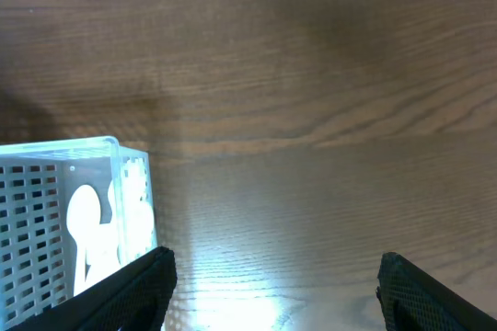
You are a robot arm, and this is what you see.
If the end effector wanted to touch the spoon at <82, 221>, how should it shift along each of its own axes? Left by 0.224 metres, down by 0.131 metres and forward by 0.210 metres
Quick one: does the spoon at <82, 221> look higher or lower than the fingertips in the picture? Higher
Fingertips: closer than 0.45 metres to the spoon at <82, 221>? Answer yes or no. Yes
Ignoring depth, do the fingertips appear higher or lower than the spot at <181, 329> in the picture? Higher
